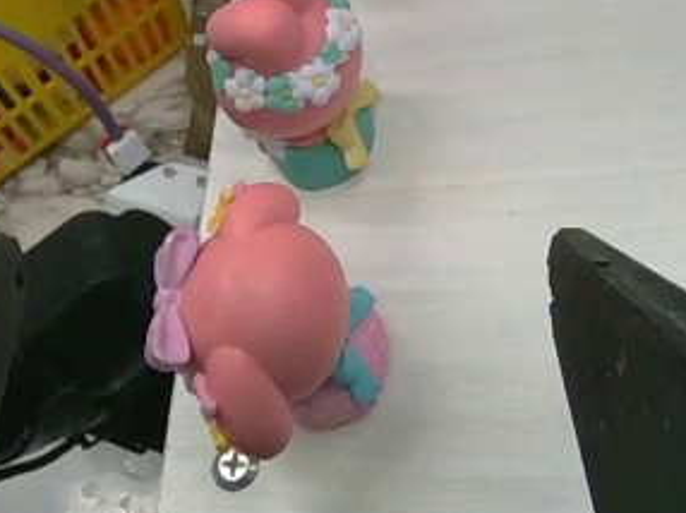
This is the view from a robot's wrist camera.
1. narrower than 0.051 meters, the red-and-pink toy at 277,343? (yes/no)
Yes.
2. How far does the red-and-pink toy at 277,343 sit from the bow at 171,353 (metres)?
Roughly 0.022 meters.
